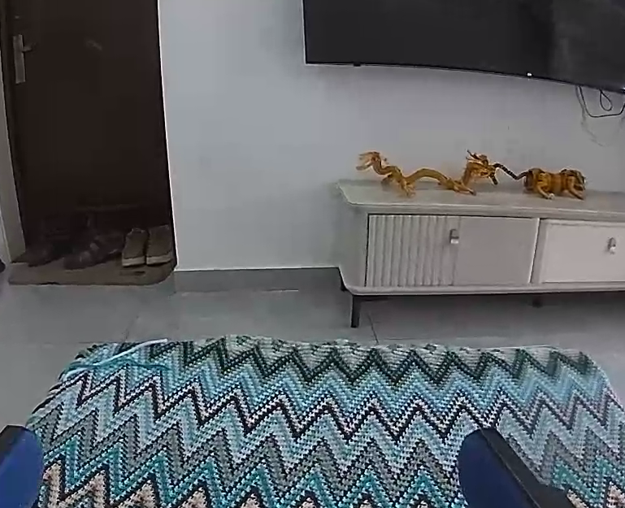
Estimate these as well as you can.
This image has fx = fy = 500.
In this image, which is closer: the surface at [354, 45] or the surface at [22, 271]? The surface at [354, 45]
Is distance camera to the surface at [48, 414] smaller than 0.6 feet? No
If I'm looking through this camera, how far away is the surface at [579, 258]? Around 5.1 feet
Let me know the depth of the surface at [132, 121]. Around 7.2 feet
